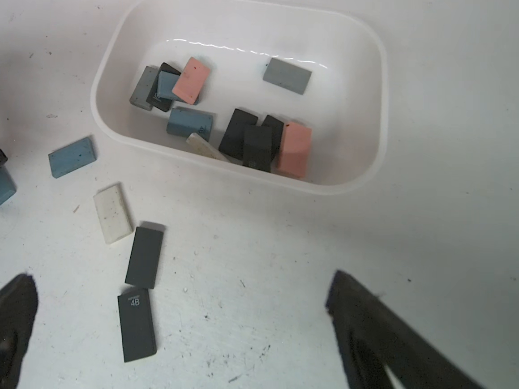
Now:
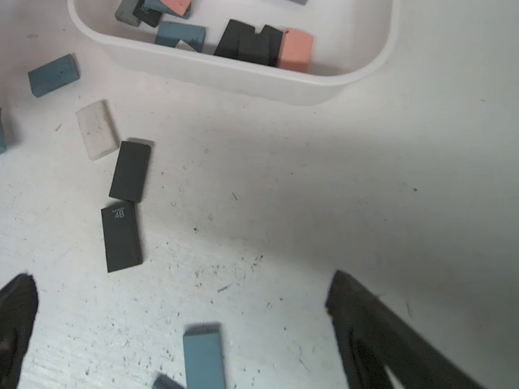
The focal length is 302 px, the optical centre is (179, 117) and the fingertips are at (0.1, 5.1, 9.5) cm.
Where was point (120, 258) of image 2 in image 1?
[136, 347]
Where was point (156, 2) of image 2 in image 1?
[168, 93]
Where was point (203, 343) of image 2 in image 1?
out of view
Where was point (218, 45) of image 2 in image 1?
[225, 133]
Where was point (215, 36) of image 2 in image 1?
[222, 122]
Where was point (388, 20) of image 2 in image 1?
[378, 126]
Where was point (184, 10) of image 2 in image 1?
[193, 100]
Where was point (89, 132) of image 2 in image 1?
[106, 216]
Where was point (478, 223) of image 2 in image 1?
[468, 315]
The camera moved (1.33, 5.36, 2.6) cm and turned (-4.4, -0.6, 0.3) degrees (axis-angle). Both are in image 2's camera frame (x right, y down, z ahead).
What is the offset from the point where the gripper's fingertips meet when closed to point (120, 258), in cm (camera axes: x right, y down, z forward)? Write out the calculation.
Match in image 1: (136, 347)
Lens distortion: small, but non-square pixels can throw off triangulation
Depth by eye ≈ 22.5 cm
Right of the camera ≈ -4.4 cm
Down from the camera ≈ 9.8 cm
Offset = (right, down, depth) - fingertips = (-4.4, 9.8, 22.5) - (0.1, 5.1, 9.5) = (-4.5, 4.7, 13.0) cm
Is that point where the fingertips would close? no
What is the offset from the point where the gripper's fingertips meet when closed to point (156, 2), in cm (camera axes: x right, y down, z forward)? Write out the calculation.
Match in image 1: (168, 93)
Lens distortion: small, but non-square pixels can throw off triangulation
Depth by eye ≈ 28.3 cm
Right of the camera ≈ -2.2 cm
Down from the camera ≈ -10.1 cm
Offset = (right, down, depth) - fingertips = (-2.2, -10.1, 28.3) - (0.1, 5.1, 9.5) = (-2.3, -15.2, 18.8) cm
Is that point where the fingertips would close? no
